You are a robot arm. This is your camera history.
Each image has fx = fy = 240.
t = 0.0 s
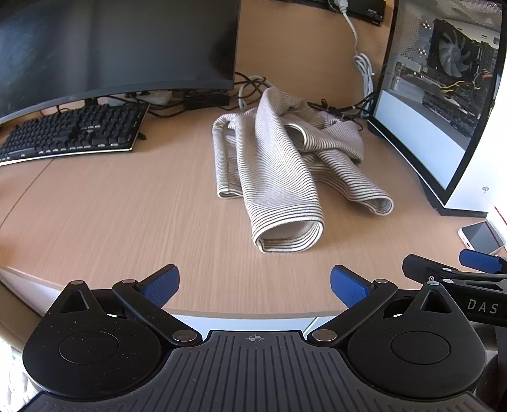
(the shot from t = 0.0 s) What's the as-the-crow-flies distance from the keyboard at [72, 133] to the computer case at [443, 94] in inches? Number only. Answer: 28.7
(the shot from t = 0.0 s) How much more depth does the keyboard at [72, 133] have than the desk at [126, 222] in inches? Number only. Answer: 3.4
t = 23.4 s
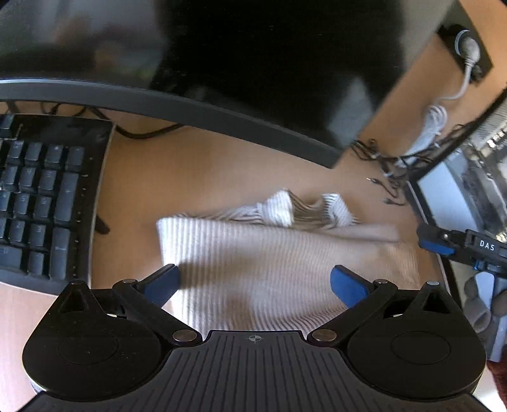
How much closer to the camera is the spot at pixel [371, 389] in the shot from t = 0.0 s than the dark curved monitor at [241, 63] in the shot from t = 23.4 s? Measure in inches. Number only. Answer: 3.1
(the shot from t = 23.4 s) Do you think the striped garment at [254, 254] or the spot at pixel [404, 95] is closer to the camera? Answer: striped garment at [254, 254]
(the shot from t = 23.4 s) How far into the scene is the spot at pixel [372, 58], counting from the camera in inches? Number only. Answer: 4.4
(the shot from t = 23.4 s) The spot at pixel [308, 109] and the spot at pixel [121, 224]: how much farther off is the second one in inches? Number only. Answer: 1.2
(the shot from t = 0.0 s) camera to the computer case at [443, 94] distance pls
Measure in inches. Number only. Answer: 12.6
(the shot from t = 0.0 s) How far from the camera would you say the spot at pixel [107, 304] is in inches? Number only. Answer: 3.0
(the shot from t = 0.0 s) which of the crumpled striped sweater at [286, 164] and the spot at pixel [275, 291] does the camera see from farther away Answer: crumpled striped sweater at [286, 164]
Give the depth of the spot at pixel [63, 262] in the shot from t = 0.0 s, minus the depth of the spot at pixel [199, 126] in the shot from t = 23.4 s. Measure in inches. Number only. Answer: 1.6
